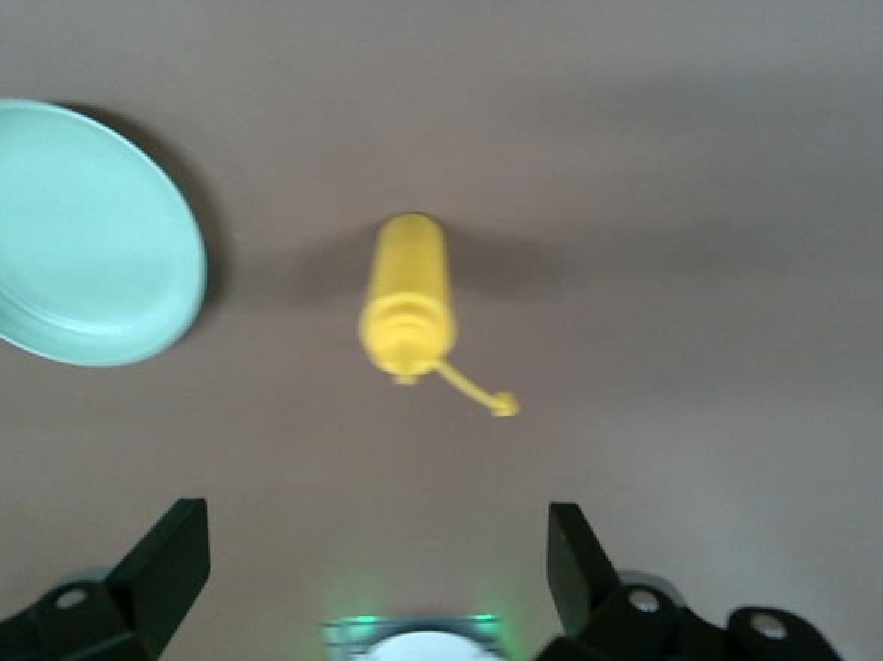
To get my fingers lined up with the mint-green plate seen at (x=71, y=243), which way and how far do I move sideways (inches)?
9.7 inches left
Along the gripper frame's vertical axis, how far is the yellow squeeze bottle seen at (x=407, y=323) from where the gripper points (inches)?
1.3 inches up
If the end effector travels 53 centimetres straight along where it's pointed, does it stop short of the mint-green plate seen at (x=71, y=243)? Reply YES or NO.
NO
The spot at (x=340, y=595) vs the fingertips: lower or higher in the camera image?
lower
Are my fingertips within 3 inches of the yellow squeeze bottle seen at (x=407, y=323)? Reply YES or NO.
NO
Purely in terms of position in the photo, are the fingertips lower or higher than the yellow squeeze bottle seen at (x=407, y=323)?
lower
